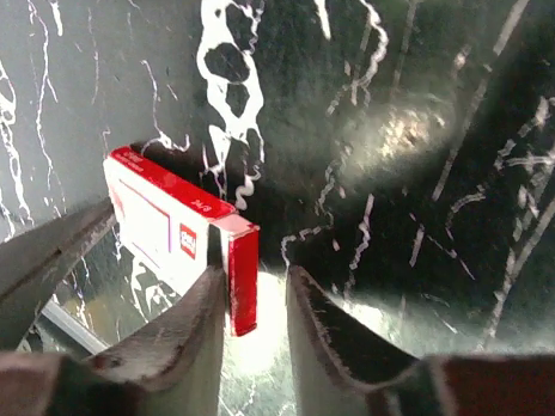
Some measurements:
Estimate the distance between the camera and the spot at 310,150.
Answer: about 13.0 centimeters
how far away is the spot at 79,97 from the camera in this shot
Answer: about 19.2 centimeters
How much deeper does the spot at 363,142 sit in the image than the spot at 507,24?
Answer: about 2.8 centimeters
From the camera, how far is the spot at 158,35?
Answer: about 15.0 centimeters
Can you tell me which is farther away, the spot at 396,151 or the spot at 1,93?
Answer: the spot at 1,93
